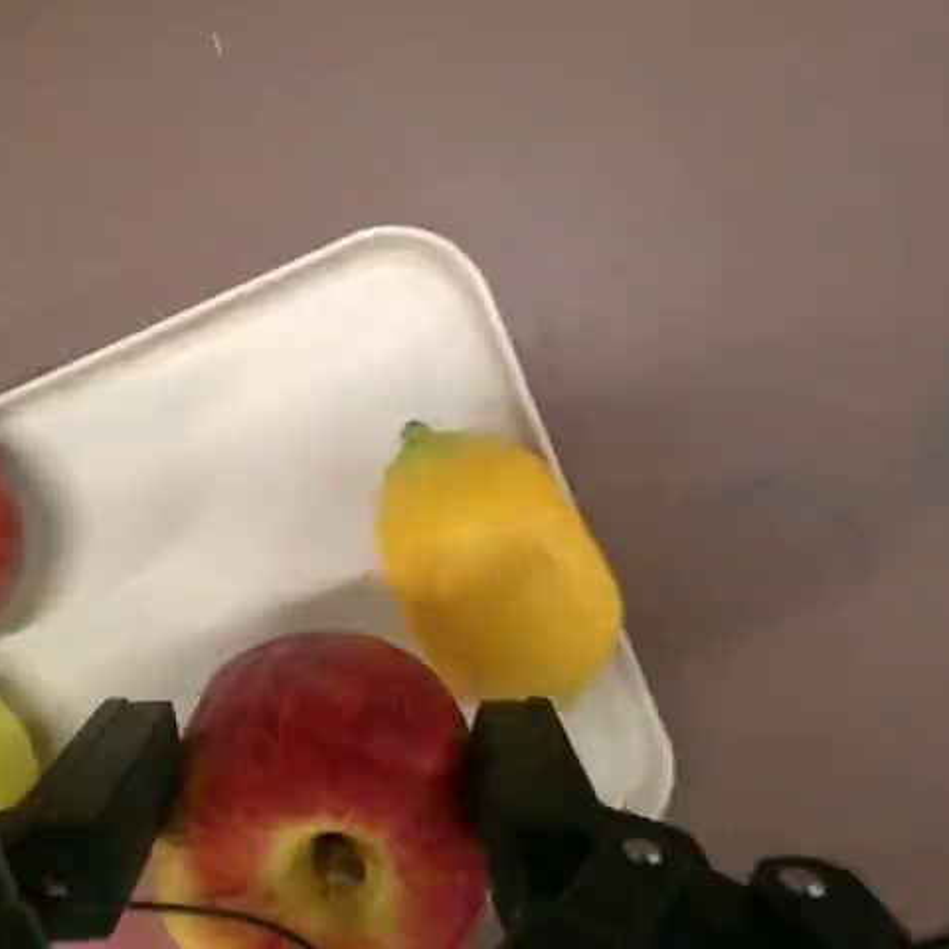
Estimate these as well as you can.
Could you figure out which of the red apple at pixel (x=317, y=781) and the lemon at pixel (x=497, y=560) is farther away? Answer in a sentence.
=> Of the pair the red apple at pixel (x=317, y=781) and the lemon at pixel (x=497, y=560), the one farther out is the lemon.
open gripper how much for the lemon at pixel (x=497, y=560)? I need it in metres. Answer in a sentence.
=> Edge to edge, the lemon at pixel (x=497, y=560) spans 0.055 meters.
What is the longest measurement of the lemon at pixel (x=497, y=560)? I need it in metres. Answer in a sentence.
=> The longest measurement of the lemon at pixel (x=497, y=560) is around 0.090 meters.
Checking: how far is the red apple at pixel (x=317, y=781) from the lemon at pixel (x=497, y=560)? I need it in metres. Answer in a sentence.
=> The distance separating the red apple at pixel (x=317, y=781) and the lemon at pixel (x=497, y=560) is roughly 0.088 meters.
